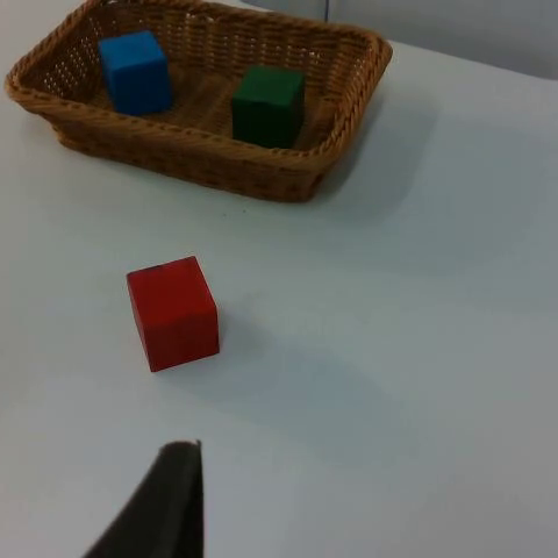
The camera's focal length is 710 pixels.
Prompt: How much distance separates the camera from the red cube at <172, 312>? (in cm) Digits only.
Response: 44.0

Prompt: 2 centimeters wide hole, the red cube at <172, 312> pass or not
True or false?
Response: False.

